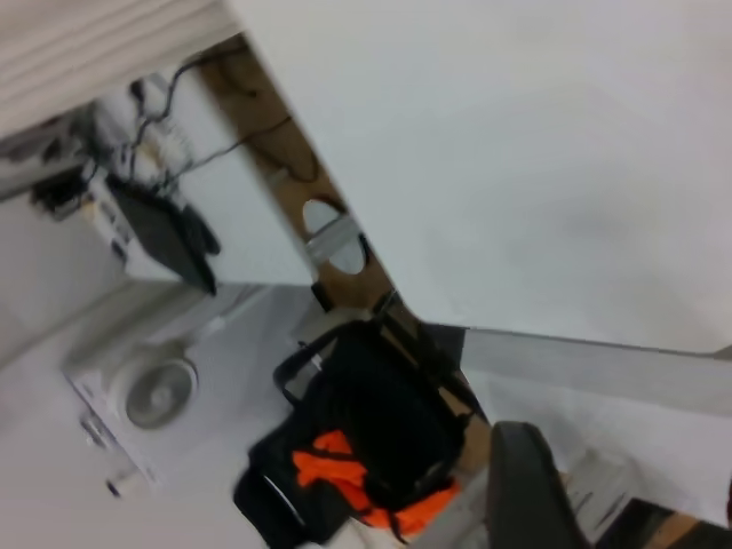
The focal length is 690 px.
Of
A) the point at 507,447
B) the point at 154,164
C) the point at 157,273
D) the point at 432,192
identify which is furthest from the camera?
the point at 157,273

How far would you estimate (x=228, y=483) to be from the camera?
2.634 metres

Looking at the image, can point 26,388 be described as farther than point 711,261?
Yes

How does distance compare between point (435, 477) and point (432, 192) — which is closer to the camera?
point (432, 192)

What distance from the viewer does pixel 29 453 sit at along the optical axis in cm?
236.2

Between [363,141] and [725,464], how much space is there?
1.428 ft

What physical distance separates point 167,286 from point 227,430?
0.567 m

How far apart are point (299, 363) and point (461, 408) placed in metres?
0.506

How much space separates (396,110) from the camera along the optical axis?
62.9 cm

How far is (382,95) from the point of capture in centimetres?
63.1

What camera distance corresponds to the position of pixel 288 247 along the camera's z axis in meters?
1.158

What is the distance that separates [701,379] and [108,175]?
4.618 feet

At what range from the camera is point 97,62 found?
2.315 feet

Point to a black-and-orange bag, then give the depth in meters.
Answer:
(366, 452), 2.067 meters

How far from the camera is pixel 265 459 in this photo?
2331 millimetres

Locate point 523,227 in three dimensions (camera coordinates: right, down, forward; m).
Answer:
(0.140, -0.046, 0.599)

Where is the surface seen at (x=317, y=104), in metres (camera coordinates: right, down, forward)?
(-0.044, -0.181, 0.715)

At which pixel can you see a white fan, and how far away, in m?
(154,395), 2.143 m

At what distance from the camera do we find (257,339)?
2.539 meters
